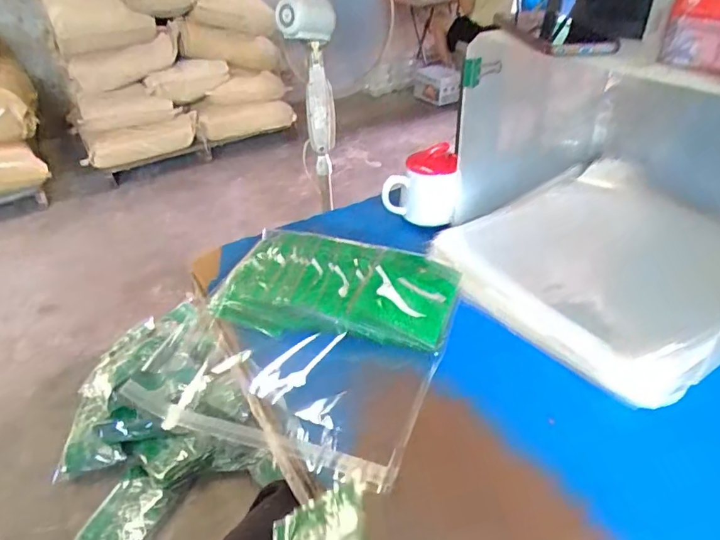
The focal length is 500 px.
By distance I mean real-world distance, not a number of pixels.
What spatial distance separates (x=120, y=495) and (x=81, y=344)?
0.719 metres

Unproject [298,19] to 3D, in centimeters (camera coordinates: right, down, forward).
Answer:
(-16.2, -65.5, 130.8)

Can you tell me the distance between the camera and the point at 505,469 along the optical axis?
438 millimetres

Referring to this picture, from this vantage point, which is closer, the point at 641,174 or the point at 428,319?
the point at 428,319

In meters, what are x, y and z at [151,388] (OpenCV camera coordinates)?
(-0.541, 0.307, 1.296)

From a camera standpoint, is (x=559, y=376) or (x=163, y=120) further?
(x=163, y=120)

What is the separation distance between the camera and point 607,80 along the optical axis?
28.99 inches

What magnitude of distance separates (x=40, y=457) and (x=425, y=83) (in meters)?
2.347

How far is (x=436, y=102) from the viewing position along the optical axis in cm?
277.8

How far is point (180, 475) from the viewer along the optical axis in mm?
1228

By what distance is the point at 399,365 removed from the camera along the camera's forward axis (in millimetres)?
551

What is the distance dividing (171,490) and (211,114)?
1920mm

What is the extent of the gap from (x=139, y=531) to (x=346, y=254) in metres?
0.890

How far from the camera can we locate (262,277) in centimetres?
62.9

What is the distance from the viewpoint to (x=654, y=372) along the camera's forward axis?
500mm

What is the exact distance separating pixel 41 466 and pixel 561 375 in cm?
137.6

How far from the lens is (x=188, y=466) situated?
4.075ft

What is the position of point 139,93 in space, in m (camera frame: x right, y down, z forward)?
(-1.140, -0.912, 2.590)

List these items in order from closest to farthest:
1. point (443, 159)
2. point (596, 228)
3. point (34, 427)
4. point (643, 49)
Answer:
point (643, 49) → point (443, 159) → point (596, 228) → point (34, 427)

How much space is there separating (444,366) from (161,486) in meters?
0.957

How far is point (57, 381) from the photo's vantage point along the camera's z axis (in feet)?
5.453

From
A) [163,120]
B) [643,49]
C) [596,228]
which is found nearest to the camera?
[643,49]

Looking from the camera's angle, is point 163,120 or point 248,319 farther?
point 163,120
